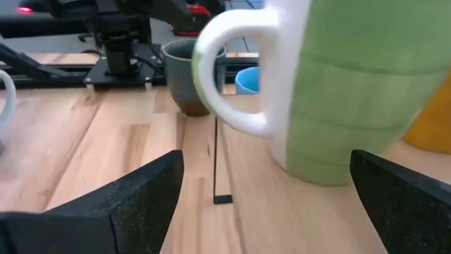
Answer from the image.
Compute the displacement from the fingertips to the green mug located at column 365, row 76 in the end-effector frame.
3.4cm to the right, 3.7cm up, 0.3cm back
